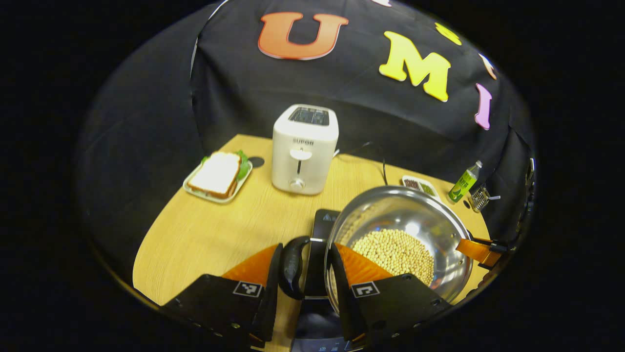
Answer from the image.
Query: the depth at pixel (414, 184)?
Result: 16.4 in
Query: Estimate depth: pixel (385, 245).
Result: 7.8 in
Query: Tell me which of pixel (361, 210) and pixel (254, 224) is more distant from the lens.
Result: pixel (254, 224)
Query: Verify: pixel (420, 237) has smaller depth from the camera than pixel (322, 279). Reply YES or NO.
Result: NO
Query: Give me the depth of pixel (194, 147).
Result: 19.8 in
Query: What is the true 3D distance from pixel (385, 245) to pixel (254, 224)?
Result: 8.5 in
